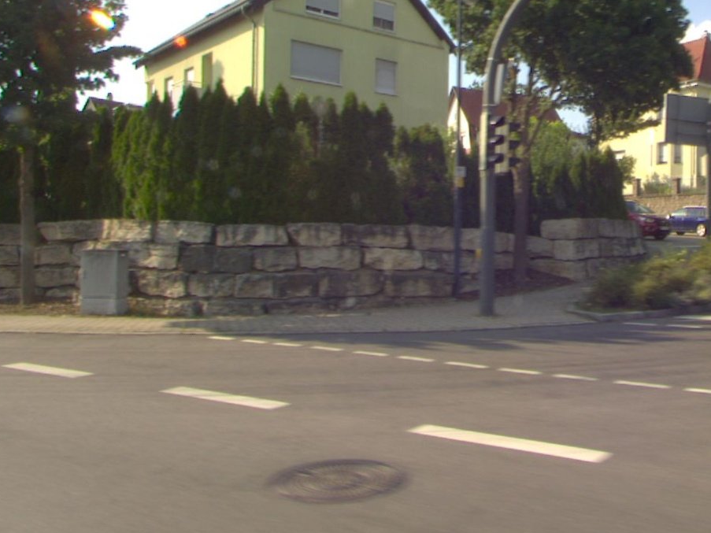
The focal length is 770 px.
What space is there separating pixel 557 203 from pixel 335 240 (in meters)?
6.86

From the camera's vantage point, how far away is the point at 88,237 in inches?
729

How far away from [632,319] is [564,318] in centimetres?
114

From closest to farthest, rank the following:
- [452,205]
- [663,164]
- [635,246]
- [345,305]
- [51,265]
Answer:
[345,305] → [452,205] → [51,265] → [635,246] → [663,164]

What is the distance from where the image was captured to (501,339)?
10.6m

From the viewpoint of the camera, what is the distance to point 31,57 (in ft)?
52.4

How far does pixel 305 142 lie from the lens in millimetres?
15824

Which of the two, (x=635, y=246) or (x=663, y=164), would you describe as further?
(x=663, y=164)

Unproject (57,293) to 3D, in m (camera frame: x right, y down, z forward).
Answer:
(-6.35, 0.53, 18.37)

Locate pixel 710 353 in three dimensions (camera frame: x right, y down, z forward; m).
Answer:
(4.33, 1.04, 8.95)

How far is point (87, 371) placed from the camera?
934 cm

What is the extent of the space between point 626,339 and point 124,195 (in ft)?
39.2

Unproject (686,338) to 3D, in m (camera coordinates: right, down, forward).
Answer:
(4.51, 0.97, 10.05)

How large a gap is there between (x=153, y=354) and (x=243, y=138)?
6311mm

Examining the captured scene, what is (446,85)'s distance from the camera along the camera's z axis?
35.9 meters

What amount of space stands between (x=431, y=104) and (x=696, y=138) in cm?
1492

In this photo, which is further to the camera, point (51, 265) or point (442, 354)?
point (51, 265)

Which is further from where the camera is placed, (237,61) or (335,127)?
(237,61)

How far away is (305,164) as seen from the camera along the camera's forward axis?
1550cm

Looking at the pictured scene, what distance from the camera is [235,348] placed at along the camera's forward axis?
10.6 m

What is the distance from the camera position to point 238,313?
1471cm

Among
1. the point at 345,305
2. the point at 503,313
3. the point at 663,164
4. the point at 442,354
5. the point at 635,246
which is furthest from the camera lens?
the point at 663,164

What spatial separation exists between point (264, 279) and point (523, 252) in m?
6.15
